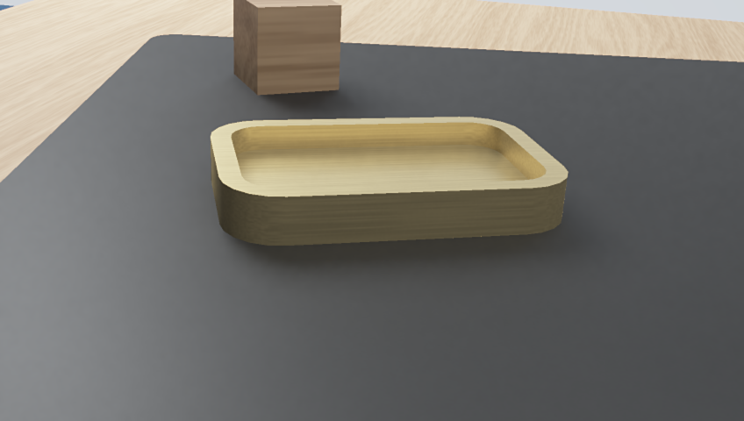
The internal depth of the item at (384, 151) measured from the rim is 0.8 centimeters.
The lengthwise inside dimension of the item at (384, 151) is 9.0 centimeters.
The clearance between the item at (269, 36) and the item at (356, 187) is 8.2 centimeters.
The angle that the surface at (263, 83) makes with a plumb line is 0 deg.
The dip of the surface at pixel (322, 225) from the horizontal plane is 90 deg.
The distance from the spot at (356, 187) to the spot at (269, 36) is 14.7 centimeters.
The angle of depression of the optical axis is 22 deg.
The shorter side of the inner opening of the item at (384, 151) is 5.6 centimeters.
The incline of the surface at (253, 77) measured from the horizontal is 90 deg.
